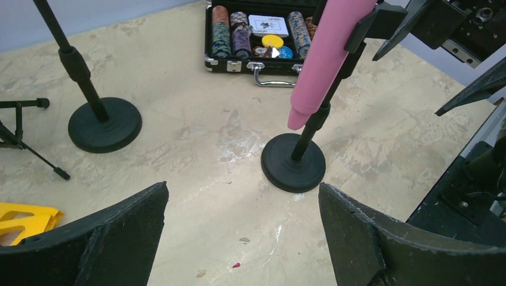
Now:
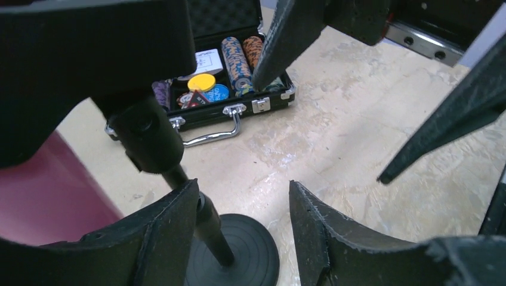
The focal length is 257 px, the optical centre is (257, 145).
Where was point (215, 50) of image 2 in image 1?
[282, 19]
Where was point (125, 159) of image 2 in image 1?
[213, 84]
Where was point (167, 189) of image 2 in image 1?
[247, 110]
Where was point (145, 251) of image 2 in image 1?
on the gripper
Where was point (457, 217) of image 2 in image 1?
[431, 167]
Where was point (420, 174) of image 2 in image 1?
[414, 140]
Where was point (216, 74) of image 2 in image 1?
[283, 38]
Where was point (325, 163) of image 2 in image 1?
[356, 120]
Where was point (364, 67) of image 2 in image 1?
[389, 63]
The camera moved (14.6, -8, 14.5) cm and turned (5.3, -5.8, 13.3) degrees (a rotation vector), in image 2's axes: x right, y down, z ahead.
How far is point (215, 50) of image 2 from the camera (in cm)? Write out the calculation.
Match in image 1: (282, 19)
Lens distortion: small
With the camera's turn undone = (282, 19) rotated by (-5.3, 5.8, -13.3) degrees = (281, 41)
Disparity in x = 281 − 215 = 66 px
Pixels from centre = 281 − 257 = 24 px
Depth = (focal length × move right − pixels from centre × move ahead) ÷ disparity = (257 × 14.6 − 24 × 14.5) ÷ 66 = (3752.2 − 348) ÷ 66 = 3404.2 ÷ 66 = 51.6 cm
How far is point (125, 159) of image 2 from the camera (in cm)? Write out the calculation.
Match in image 1: (213, 84)
Lens distortion: small
With the camera's turn undone = (213, 84) rotated by (-5.3, 5.8, -13.3) degrees = (230, 118)
Disparity in x = 230 − 125 = 105 px
Pixels from centre = 230 − 257 = -27 px
Depth = (focal length × move right − pixels from centre × move ahead) ÷ disparity = (257 × 14.6 − (-27) × 14.5) ÷ 105 = (3752.2 − (-391.5)) ÷ 105 = 4143.7 ÷ 105 = 39.5 cm
